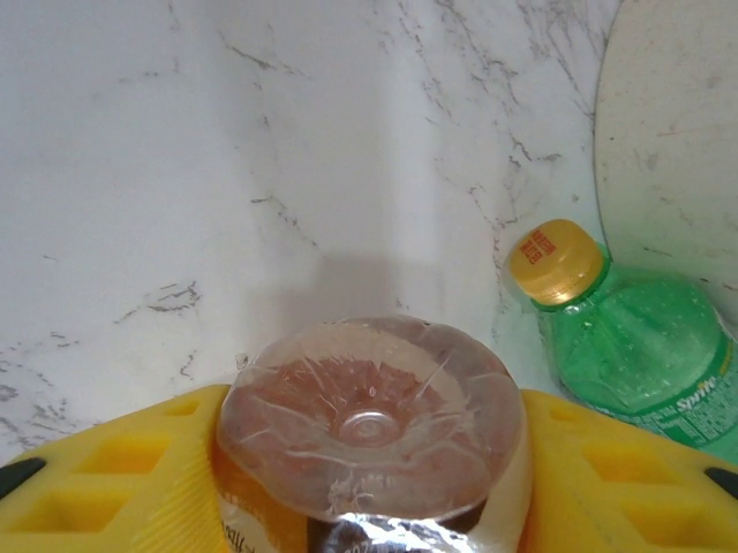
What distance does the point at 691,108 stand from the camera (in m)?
0.16

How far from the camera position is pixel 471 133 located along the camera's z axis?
6.53 inches

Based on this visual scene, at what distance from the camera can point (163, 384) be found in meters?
0.12

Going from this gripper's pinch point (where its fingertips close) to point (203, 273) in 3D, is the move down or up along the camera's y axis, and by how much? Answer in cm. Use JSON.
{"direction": "up", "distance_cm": 3.0}

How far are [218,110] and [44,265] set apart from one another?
59 millimetres

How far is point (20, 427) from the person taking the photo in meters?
0.11

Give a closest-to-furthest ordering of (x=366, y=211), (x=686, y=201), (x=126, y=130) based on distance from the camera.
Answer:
(x=126, y=130) < (x=366, y=211) < (x=686, y=201)

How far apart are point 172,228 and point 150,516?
0.08 metres

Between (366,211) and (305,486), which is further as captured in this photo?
(366,211)

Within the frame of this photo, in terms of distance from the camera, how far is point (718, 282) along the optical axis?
0.17m

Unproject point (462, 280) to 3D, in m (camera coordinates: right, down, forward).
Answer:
(0.036, 0.002, 0.171)

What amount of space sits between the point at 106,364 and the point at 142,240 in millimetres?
34

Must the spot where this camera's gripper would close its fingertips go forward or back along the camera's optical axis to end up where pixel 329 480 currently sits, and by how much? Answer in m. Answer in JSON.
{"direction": "back", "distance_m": 0.029}

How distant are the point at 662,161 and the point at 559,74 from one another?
54mm

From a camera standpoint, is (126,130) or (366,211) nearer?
(126,130)

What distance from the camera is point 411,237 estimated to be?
158 mm

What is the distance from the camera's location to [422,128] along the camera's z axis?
6.14 inches

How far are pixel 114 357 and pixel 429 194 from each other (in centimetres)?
11.0

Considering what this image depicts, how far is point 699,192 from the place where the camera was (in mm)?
164

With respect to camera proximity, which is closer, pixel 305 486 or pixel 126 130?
pixel 305 486

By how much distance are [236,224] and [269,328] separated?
0.03 meters

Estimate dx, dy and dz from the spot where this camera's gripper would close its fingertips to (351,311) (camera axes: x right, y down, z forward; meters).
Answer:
(-0.006, -0.017, 0.054)

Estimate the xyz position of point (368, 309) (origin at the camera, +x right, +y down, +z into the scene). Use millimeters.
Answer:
(0, 12, 153)

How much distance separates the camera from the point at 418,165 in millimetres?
156

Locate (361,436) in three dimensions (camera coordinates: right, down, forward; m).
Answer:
(-0.001, 0.027, 0.074)

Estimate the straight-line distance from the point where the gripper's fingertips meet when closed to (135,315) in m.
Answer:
0.07

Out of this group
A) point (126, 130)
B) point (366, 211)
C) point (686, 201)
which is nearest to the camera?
point (126, 130)
